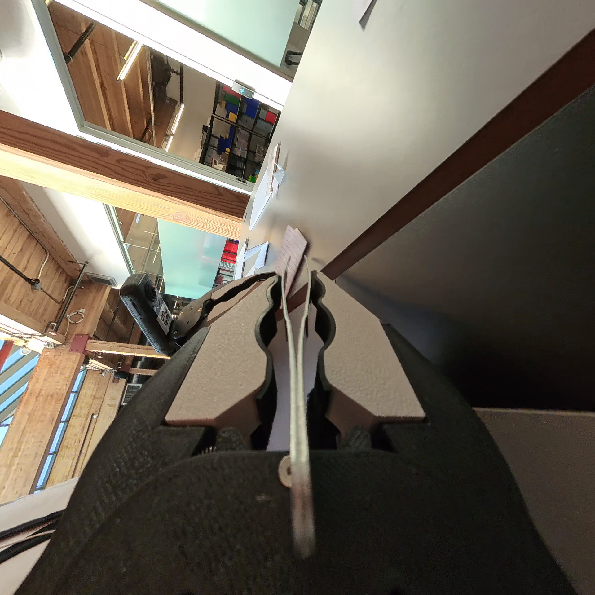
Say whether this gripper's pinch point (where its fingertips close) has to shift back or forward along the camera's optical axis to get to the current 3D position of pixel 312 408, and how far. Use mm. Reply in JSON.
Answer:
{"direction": "forward", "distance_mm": 33}

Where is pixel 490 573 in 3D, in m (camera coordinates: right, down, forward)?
(0.030, 0.042, 0.038)

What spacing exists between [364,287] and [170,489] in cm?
14.6

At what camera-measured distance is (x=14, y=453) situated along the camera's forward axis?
3.81 m

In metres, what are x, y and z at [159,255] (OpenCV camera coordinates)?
(-2.392, -0.727, 4.325)

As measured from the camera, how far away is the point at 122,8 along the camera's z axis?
1.50 metres

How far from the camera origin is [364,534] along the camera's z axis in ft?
0.14

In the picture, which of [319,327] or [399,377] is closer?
[399,377]

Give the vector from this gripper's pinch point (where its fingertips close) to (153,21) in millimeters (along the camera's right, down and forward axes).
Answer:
(-888, -1686, 1386)

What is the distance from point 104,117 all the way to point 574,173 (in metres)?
6.05

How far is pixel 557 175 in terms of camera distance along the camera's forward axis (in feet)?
0.27

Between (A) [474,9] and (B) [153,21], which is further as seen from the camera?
(B) [153,21]

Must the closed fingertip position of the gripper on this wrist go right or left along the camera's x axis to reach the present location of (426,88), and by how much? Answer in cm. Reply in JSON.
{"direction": "right", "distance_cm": 8.0}

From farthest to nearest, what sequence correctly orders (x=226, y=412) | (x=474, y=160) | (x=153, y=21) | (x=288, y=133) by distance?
(x=153, y=21), (x=288, y=133), (x=474, y=160), (x=226, y=412)

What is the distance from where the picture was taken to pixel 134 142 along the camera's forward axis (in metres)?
2.35

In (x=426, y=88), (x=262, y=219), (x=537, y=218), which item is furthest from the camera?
(x=262, y=219)

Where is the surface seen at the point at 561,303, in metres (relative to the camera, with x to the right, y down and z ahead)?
(0.080, 0.002, 0.076)

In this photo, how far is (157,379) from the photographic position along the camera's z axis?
0.243 feet

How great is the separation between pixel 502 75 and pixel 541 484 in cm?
15.5

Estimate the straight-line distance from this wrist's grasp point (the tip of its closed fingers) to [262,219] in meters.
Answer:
0.48

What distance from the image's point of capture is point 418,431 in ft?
0.20

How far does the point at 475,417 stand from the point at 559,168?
87mm

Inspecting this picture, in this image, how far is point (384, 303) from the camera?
14.8 centimetres

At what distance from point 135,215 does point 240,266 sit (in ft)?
15.78

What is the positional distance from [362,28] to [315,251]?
9.59 inches

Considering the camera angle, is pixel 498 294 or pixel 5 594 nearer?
pixel 498 294

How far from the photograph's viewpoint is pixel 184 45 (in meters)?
1.64
